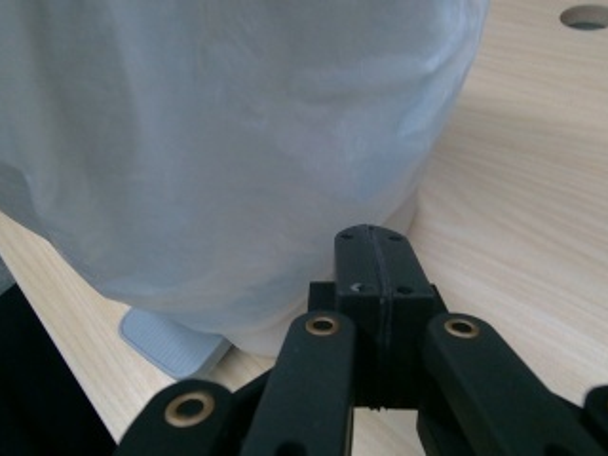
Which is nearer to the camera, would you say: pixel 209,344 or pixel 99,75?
Pixel 99,75
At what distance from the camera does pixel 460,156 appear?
30.6 cm
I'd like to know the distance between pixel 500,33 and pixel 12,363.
54.6 cm
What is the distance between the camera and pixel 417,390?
8.0 cm
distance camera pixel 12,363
37.4 cm
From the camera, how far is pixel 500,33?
39.3 cm
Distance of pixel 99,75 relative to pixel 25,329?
38.1 cm
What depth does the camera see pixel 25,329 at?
39.4 cm
